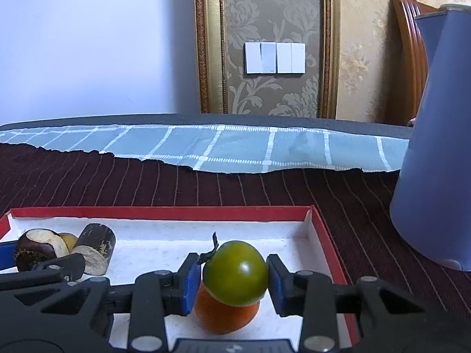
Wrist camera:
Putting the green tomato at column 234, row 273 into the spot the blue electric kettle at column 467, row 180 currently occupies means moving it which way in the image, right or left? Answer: right
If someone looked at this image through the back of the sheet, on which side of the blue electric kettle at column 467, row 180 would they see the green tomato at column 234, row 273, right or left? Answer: right
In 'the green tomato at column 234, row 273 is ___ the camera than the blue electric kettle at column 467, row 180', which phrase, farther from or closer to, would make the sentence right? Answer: closer to
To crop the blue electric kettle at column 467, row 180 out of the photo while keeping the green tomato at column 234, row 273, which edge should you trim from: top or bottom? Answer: top
